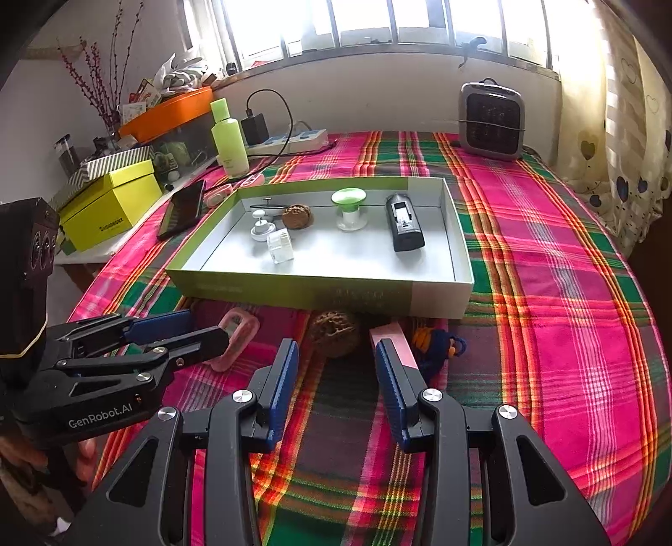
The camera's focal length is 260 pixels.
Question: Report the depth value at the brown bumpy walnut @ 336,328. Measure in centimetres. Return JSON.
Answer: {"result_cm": 14.4}

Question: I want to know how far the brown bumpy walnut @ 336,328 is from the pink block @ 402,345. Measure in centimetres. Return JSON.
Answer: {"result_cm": 3.8}

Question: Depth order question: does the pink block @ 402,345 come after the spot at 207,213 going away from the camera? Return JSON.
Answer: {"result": false}

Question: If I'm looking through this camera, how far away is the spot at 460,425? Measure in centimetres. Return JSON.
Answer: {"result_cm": 6.1}

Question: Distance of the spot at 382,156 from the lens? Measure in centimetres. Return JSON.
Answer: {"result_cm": 37.7}

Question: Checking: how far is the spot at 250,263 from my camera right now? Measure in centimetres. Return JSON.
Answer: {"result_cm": 23.3}

